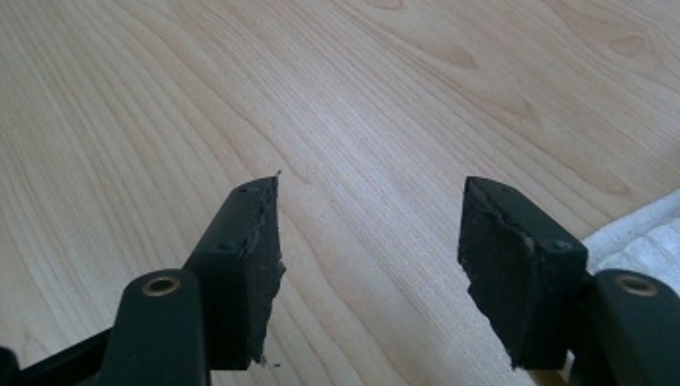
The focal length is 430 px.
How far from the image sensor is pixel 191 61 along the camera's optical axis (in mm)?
215

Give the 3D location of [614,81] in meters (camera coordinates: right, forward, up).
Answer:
(0.120, 0.185, 0.049)

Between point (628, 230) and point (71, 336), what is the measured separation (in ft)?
0.72

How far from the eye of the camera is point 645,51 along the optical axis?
189mm

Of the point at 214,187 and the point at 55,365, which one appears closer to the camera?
the point at 55,365

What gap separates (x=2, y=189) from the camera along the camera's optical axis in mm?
198

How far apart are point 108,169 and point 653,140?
0.775ft

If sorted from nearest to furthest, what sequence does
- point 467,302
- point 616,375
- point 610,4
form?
point 616,375, point 467,302, point 610,4

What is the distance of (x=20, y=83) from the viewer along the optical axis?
223 mm

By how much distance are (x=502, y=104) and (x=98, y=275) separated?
0.19 m

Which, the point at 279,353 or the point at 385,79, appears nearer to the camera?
the point at 279,353

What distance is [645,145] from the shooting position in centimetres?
17.2

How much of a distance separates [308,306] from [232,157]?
0.247 feet

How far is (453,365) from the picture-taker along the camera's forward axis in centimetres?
14.9

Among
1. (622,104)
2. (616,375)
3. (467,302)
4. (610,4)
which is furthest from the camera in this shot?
(610,4)

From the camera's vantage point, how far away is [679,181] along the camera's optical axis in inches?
6.51

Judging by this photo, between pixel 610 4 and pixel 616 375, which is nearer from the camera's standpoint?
pixel 616 375

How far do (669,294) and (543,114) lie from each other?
132mm

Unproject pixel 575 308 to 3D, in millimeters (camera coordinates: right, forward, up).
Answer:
(40, 73, -20)

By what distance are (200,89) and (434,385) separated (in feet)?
0.55

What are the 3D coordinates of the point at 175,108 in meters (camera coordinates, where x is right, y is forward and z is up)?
(-0.080, 0.205, 0.041)

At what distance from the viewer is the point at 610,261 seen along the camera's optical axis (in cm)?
13.7

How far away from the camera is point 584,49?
19.3 cm
